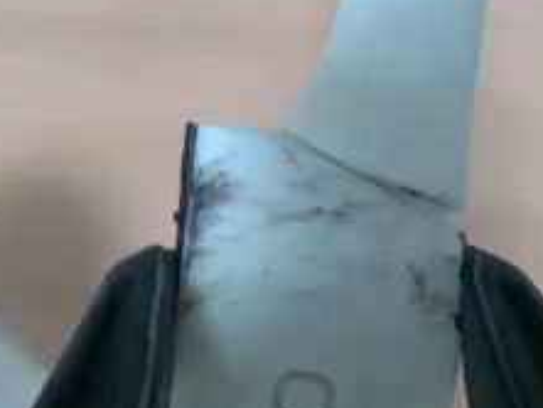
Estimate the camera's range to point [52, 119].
64.1 cm
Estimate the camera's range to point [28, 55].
69.4 cm
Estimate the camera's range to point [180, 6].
69.7 cm
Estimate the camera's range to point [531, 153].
53.8 cm
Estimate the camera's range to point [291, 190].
14.0 cm
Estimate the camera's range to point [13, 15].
73.1 cm
